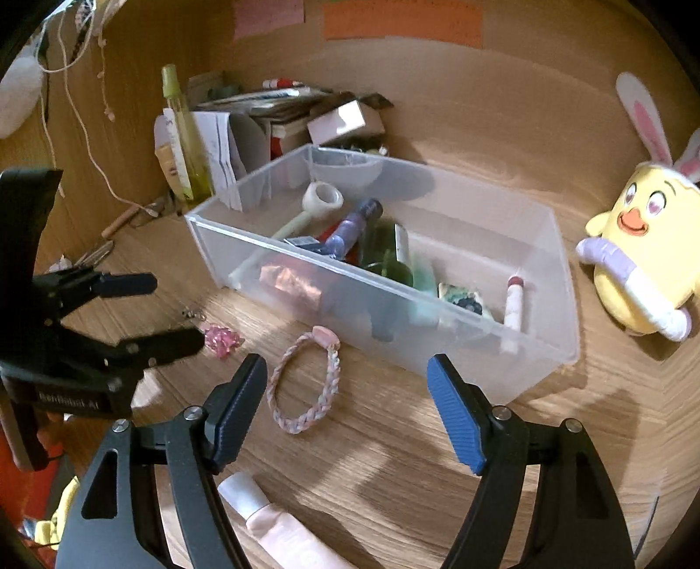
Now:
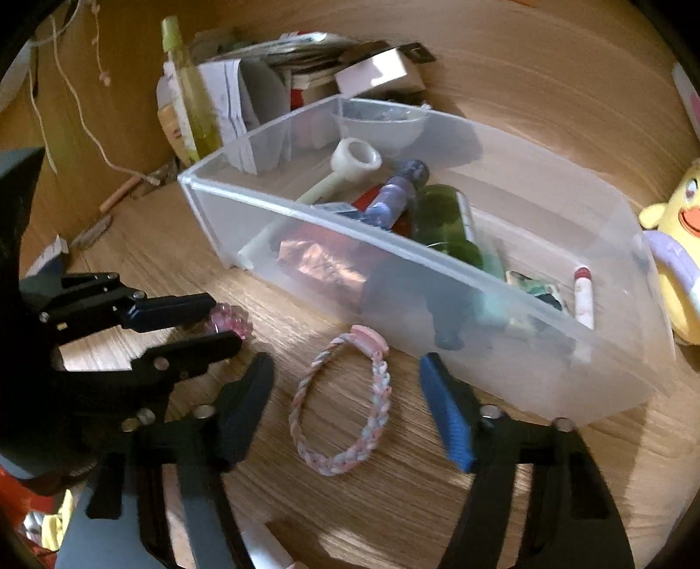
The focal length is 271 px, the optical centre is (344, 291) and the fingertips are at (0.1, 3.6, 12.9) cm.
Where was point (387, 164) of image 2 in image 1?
[350, 201]
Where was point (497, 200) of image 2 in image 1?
[445, 226]
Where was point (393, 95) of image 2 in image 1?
[355, 141]
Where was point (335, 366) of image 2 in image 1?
[301, 357]
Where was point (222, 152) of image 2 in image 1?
[218, 198]
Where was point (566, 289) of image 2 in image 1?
[499, 294]
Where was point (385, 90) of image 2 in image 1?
[348, 137]
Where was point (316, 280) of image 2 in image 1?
[287, 294]
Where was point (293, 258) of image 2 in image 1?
[270, 278]
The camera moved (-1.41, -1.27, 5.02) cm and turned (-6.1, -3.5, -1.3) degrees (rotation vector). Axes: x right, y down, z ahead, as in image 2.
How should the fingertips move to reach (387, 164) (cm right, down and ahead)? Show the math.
In image 1: (350, 201)
Lens distortion: too large to triangulate
Depth ≈ 22.6 cm
Right of the camera ≈ 3.9 cm
Down from the camera ≈ -11.5 cm
From the fingertips = (right, down, depth) − fingertips = (3.9, -11.5, 22.6) − (0.1, 3.6, 12.9) = (3.8, -15.1, 9.7) cm
Between the fingers? no
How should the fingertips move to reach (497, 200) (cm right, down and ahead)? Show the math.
In image 1: (445, 226)
Lens distortion: too large to triangulate
Depth ≈ 18.8 cm
Right of the camera ≈ 12.5 cm
Down from the camera ≈ -7.5 cm
From the fingertips = (right, down, depth) − fingertips = (12.5, -7.5, 18.8) − (0.1, 3.6, 12.9) = (12.4, -11.1, 5.9) cm
Between the fingers? no
